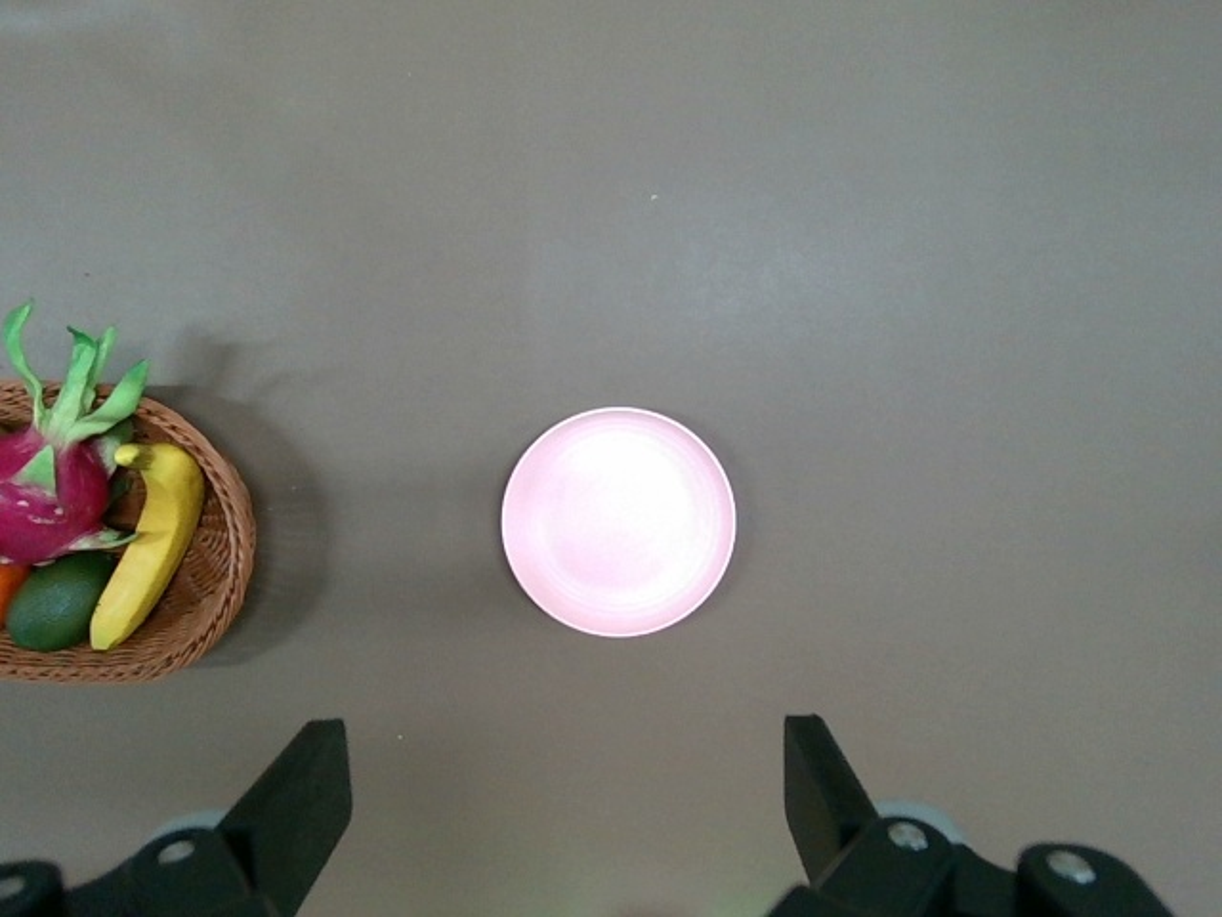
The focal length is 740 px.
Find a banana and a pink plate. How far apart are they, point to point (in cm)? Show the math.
Banana: pixel (151, 545), depth ≈ 59.8 cm
Pink plate: pixel (621, 522), depth ≈ 63.3 cm
Difference across the image ≈ 38.4 cm
Depth difference = 63.3 − 59.8 = 3.5 cm
Straight-line distance = √(difference across the image² + depth difference²) = √(38.4² + 3.5²) = 38.6 cm
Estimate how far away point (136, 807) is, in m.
0.686
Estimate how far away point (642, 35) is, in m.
0.589
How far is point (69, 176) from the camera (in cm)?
60.9
